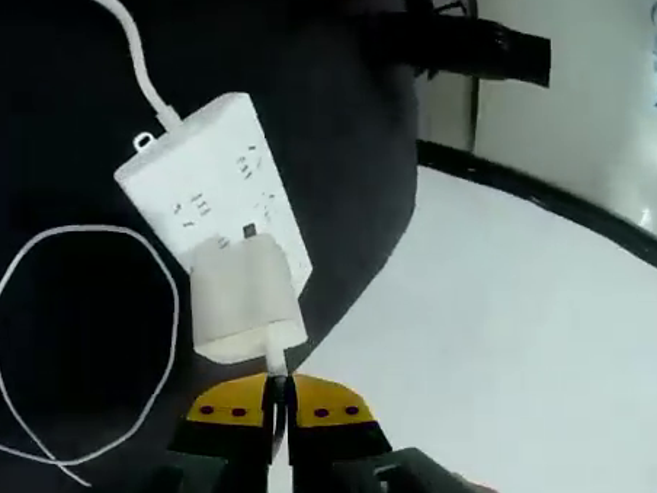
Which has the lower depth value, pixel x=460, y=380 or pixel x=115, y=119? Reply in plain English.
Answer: Of pixel x=460, y=380 and pixel x=115, y=119, the shallower in depth is pixel x=115, y=119.
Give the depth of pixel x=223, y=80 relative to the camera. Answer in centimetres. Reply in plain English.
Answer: The z-distance from the camera to pixel x=223, y=80 is 18.9 centimeters.
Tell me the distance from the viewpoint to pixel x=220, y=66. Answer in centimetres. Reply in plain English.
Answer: Pixel x=220, y=66 lies at roughly 18.1 centimeters from the camera.
